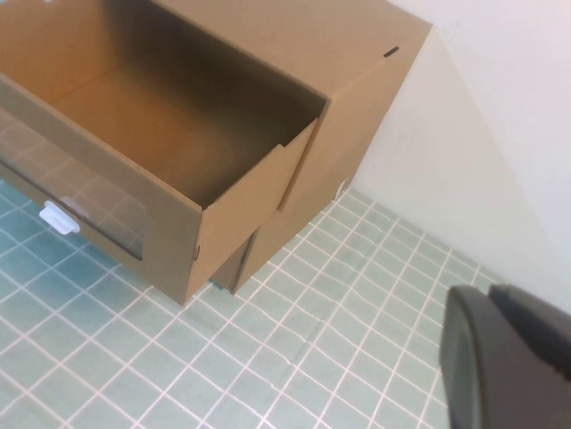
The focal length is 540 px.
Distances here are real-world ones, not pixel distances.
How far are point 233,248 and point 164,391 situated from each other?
16.4 cm

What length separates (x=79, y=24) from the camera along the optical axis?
56.3cm

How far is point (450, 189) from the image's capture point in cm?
83.2

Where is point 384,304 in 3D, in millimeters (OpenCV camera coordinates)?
(142, 112, 724)

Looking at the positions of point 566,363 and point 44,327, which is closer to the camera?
point 566,363

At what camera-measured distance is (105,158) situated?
1.291 feet

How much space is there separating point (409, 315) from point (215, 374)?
0.946 feet

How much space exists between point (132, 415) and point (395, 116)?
1.822ft

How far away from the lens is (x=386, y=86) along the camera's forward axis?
26.58 inches

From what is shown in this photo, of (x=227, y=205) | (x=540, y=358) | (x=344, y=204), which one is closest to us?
(x=540, y=358)

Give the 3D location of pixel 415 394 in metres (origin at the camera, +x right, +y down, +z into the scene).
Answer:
(0.158, 0.201, 0.626)

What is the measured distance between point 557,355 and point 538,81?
0.699m

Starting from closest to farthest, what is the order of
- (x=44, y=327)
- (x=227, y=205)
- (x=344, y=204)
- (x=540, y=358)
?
1. (x=540, y=358)
2. (x=227, y=205)
3. (x=44, y=327)
4. (x=344, y=204)

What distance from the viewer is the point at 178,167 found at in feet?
1.870

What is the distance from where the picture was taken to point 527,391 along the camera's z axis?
73mm

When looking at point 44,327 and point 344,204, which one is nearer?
point 44,327

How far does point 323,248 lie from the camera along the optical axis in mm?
772

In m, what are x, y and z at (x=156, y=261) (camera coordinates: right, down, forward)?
(-0.098, 0.033, 0.436)

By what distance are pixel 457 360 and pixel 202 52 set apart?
2.097 feet

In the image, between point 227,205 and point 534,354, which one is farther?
point 227,205

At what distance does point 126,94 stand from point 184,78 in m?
0.077

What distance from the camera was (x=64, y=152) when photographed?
1.390ft

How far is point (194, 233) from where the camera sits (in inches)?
15.11
